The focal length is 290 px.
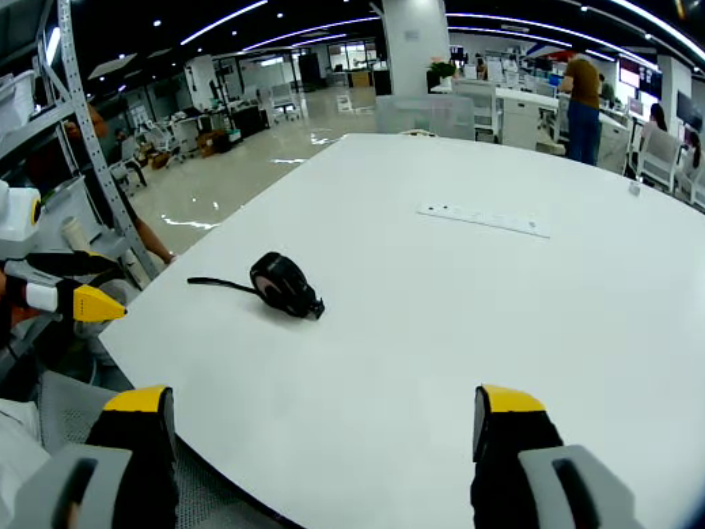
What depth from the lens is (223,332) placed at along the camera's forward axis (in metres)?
0.401

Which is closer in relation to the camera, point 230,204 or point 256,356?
point 256,356

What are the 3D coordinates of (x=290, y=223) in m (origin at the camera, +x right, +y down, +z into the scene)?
(-0.139, -0.091, 0.626)

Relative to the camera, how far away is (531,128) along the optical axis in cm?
247.7

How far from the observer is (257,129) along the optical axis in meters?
4.743

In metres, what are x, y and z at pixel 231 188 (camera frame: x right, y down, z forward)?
(-1.332, -0.845, 2.913)

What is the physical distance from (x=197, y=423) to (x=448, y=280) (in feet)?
1.369

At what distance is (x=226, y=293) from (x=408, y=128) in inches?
41.07

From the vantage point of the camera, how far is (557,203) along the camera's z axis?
0.590 metres

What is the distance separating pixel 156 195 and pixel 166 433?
13.737 ft

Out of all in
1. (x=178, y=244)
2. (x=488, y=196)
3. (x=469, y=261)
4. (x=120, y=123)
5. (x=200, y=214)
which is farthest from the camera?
(x=120, y=123)

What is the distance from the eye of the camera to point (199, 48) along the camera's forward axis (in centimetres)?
427.9

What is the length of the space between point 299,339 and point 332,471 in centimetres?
18.8

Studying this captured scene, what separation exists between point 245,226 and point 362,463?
1.837 ft

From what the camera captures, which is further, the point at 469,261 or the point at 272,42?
the point at 272,42

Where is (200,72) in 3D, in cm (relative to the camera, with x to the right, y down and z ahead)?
(-309.2, -401.7, 440.1)

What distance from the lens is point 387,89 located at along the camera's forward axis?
5.184 metres

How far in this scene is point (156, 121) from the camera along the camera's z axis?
424.6 cm

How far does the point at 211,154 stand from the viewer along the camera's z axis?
4.142 m

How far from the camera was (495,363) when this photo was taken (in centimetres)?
31.8

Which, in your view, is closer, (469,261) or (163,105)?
(469,261)

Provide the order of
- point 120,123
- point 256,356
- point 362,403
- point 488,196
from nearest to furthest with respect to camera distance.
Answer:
point 362,403 → point 256,356 → point 488,196 → point 120,123

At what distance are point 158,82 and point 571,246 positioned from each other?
7.227 meters
